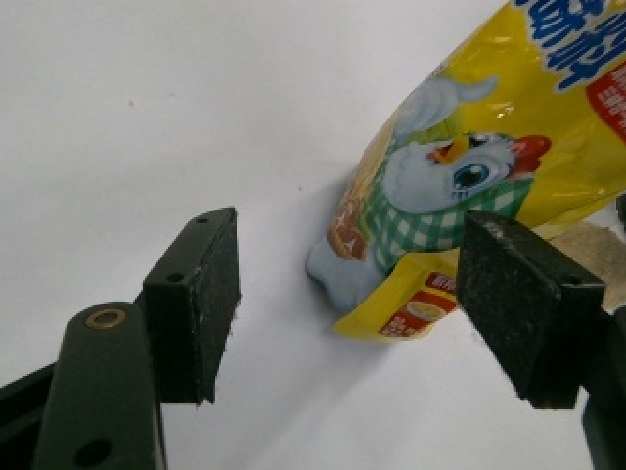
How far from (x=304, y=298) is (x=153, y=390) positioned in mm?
126

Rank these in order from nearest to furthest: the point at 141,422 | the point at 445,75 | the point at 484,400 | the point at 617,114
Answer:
the point at 141,422, the point at 617,114, the point at 445,75, the point at 484,400

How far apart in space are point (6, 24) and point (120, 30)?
39 millimetres

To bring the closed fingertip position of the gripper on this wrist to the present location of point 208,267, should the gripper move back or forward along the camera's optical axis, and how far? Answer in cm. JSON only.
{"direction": "back", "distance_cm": 3.1}

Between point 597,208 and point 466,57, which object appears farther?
point 466,57

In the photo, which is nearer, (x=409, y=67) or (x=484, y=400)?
(x=484, y=400)

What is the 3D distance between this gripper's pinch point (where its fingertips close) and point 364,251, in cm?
3.9

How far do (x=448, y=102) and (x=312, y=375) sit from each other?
115mm

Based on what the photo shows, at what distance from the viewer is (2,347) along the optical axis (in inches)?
4.66

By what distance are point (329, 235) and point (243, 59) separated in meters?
0.098

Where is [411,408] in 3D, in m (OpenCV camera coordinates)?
(0.046, 0.080, 0.196)

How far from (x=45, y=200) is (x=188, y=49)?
93mm

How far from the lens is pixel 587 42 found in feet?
0.393

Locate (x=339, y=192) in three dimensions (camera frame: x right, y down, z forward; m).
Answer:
(0.013, -0.021, 0.211)

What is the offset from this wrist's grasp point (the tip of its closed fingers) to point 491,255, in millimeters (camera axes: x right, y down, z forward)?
(29, 2, -23)

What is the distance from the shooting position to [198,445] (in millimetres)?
140

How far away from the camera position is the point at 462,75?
0.484 feet

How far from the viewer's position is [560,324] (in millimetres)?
72

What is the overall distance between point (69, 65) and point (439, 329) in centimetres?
20.3

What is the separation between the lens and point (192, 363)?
0.249 feet

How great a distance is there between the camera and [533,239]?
0.086m

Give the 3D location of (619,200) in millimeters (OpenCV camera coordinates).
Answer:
(169, -19, 235)

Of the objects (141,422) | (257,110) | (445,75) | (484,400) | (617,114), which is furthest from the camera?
(484,400)

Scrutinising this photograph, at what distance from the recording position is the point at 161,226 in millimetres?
155

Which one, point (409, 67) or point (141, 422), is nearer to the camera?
point (141, 422)

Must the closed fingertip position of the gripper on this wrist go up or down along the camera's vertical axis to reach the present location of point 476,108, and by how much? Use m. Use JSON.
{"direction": "up", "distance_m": 0.042}

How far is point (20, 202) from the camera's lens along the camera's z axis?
0.132 meters
